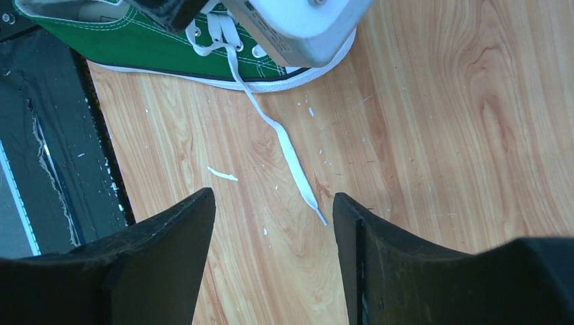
[INFO] deeper object, the spot at (285, 254) vs the spot at (344, 206): the spot at (285, 254)
[INFO] the spot at (30, 189) depth (from camera): 0.323 m
[INFO] the spot at (210, 41) z distance from camera: 0.230 m
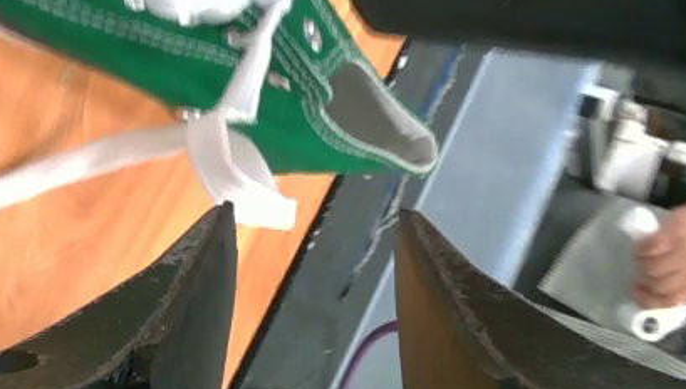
[INFO] deeper object, the spot at (636, 215) vs the spot at (510, 183): the spot at (636, 215)
[INFO] the spot at (554, 46) depth (from camera): 0.173 m
[INFO] the spot at (314, 155) z distance from camera: 0.258 m
